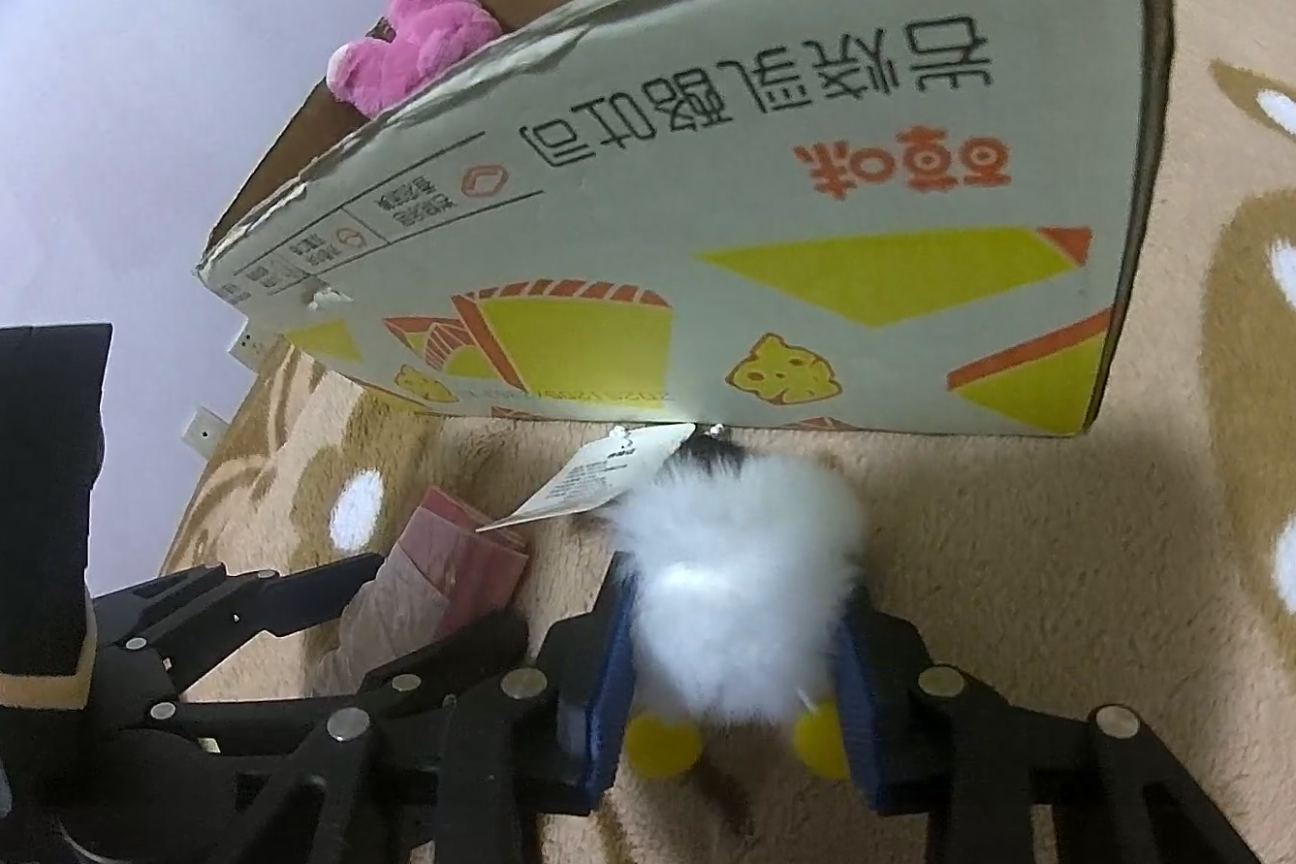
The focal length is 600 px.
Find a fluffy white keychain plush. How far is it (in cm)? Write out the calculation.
Position in the image: (742, 550)
Opposite edges: (635, 606), (844, 606)
Size in the image = 844 - 635 = 209 px
Actual size ~ 3.6 cm
Depth = focal length * actual size / size in the image = 600 * 3.6 / 209 = 10.3 cm
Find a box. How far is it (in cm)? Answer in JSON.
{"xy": [833, 182], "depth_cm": 6.9}
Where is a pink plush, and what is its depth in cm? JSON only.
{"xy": [440, 24], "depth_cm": 15.4}
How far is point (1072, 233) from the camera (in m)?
0.066
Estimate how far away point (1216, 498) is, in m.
0.096
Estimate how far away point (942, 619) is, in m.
0.112
